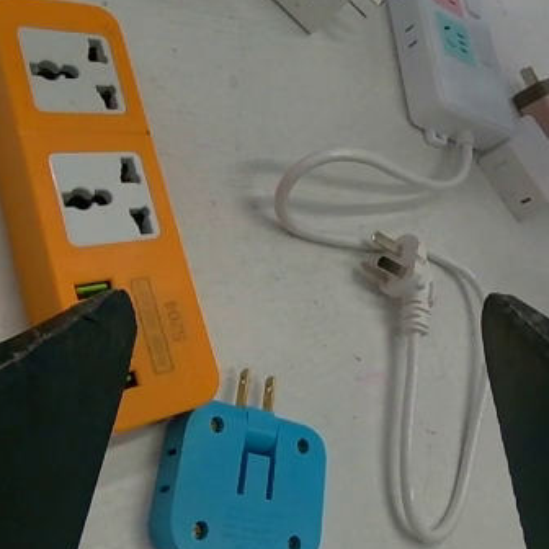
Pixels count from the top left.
<question>How should the gripper move sideways to get away from the orange power strip: to the left or to the right? Format: JSON</question>
<answer>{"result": "right"}</answer>
<question>Going from the orange power strip at (90, 224) to the blue adapter plug at (239, 494), what are the camera-frame left/right, up/down and forward/back distances? (Unit: millimetres) Positive means right and up and forward. Format: JSON</question>
<answer>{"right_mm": 48, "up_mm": -97, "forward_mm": 16}</answer>
